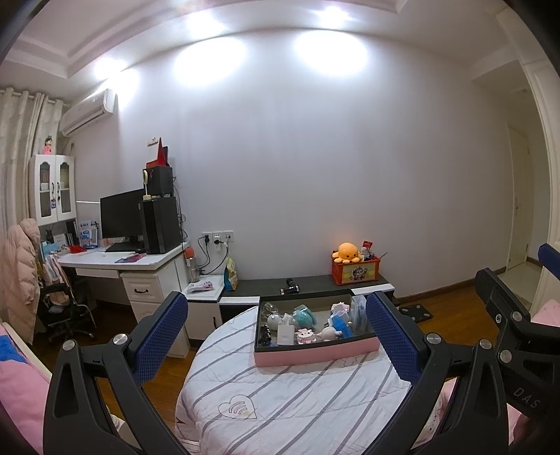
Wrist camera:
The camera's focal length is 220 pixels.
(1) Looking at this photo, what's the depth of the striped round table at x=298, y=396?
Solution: 30.7 centimetres
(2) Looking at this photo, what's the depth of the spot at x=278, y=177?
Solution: 150.0 centimetres
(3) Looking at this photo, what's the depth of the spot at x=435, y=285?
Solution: 163.7 centimetres
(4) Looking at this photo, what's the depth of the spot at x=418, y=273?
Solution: 161.6 centimetres
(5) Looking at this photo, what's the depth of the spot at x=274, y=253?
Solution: 159.9 centimetres
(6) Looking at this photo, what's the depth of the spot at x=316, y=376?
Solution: 35.4 centimetres
